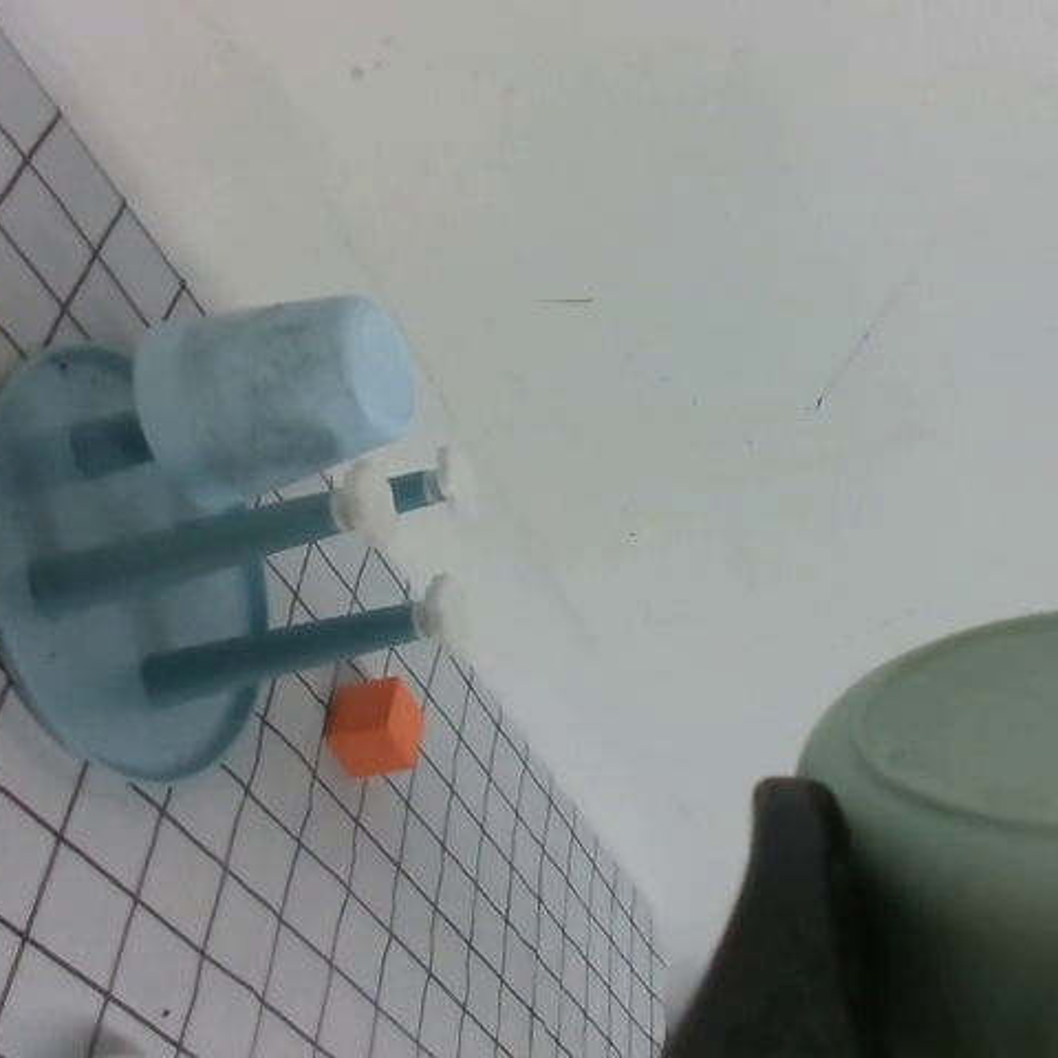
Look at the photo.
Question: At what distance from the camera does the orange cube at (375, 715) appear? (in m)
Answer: roughly 0.709 meters

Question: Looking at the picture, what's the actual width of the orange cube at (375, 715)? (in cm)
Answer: roughly 5.4 centimeters

